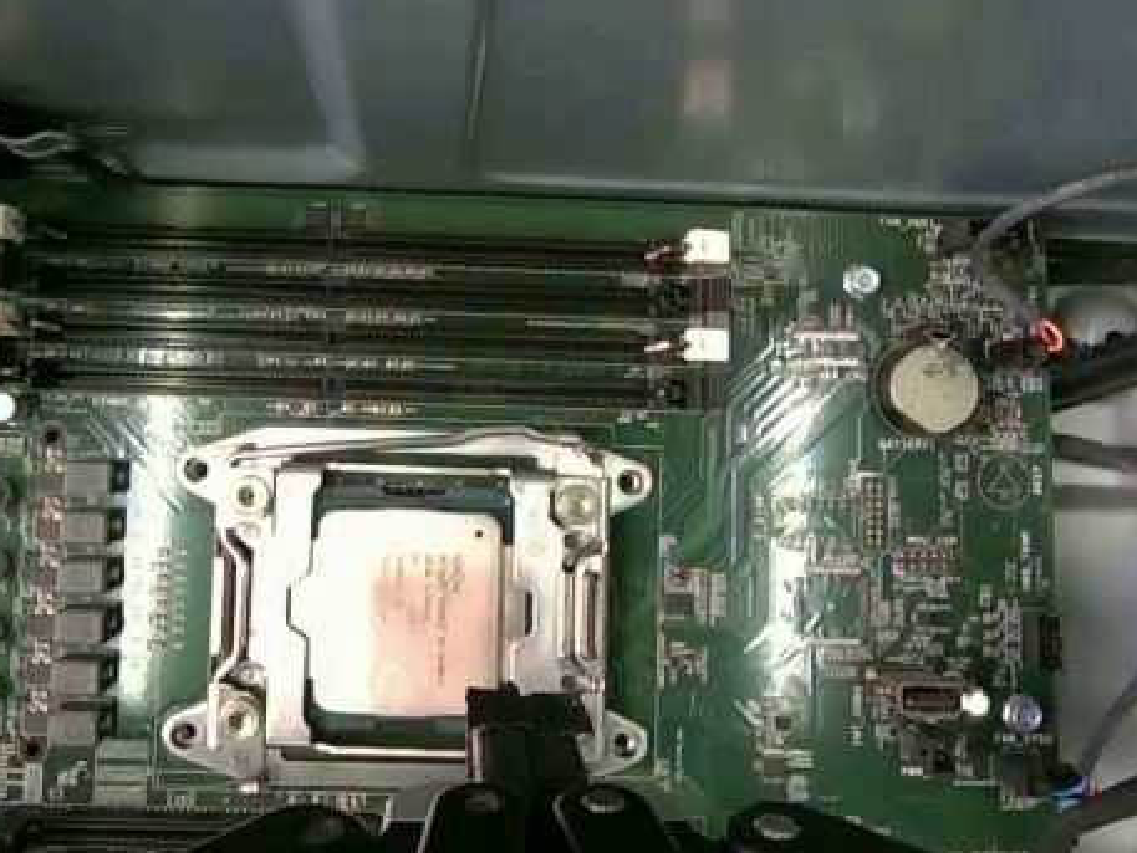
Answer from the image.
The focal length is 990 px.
Jaw opening for the coin battery (centimetres)? Format: JSON

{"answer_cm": 2.3}

i need the depth for the coin battery
(in centimetres) Format: JSON

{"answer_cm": 21.4}

Camera-to-cpu cover range (centimetres)? Format: JSON

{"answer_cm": 20.5}

How far is the coin battery @ (926,391) from the cpu cover @ (259,600) (centimetres)? Format: JSON

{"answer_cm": 15.1}

